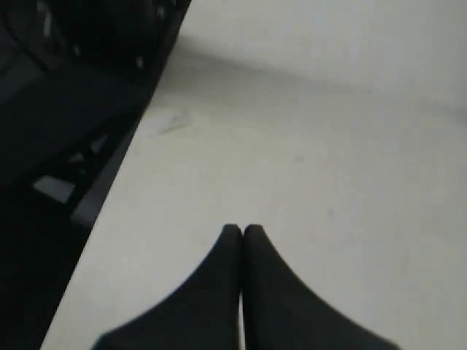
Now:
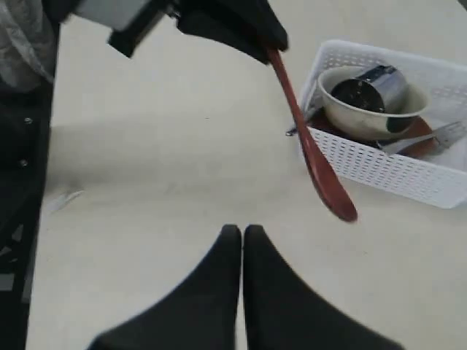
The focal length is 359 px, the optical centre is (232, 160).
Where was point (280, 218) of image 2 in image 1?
[385, 210]
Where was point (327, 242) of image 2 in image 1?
[436, 253]
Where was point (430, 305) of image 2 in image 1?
out of view
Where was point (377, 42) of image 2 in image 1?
out of view
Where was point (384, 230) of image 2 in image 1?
out of view
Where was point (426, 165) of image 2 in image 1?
out of view
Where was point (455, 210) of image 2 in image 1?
out of view
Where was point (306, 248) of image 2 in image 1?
[410, 253]
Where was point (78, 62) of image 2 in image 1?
out of view
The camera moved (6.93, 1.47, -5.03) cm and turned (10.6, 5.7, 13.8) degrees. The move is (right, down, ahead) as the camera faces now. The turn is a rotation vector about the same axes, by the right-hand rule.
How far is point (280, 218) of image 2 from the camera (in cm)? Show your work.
Same point in image 1: (385, 210)
Lens distortion: small
Corrected for the turn = (385, 210) rotated by (-10.6, -5.7, -13.8) degrees = (364, 242)
Shift in x = 364 − 280 = 84 px
Pixels from centre = 364 − 232 = 132 px
Depth = (focal length × move right − pixels from centre × move ahead) ÷ shift = (359 × 6.93 − 132 × (-5.03)) ÷ 84 = (2487.87 − (-663.96)) ÷ 84 = 3151.83 ÷ 84 = 37.5 cm
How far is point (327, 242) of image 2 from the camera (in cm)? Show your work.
Same point in image 1: (436, 253)
Lens distortion: small
Corrected for the turn = (436, 253) rotated by (-10.6, -5.7, -13.8) degrees = (424, 272)
Shift in x = 424 − 327 = 97 px
Pixels from centre = 424 − 232 = 192 px
Depth = (focal length × move right − pixels from centre × move ahead) ÷ shift = (359 × 6.93 − 192 × (-5.03)) ÷ 97 = (2487.87 − (-965.76)) ÷ 97 = 3453.63 ÷ 97 = 35.6 cm
